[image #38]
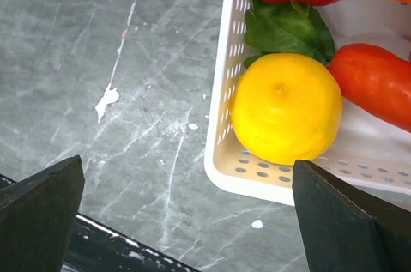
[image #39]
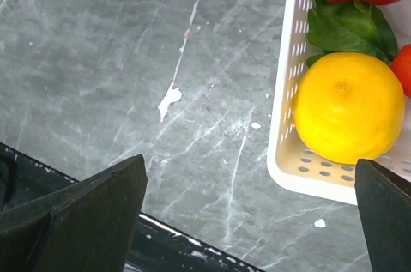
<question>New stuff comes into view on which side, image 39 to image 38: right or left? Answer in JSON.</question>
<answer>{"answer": "right"}</answer>
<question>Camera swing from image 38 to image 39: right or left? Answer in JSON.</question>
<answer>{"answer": "left"}</answer>
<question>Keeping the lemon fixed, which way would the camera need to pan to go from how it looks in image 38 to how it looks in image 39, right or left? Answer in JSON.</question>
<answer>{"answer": "left"}</answer>
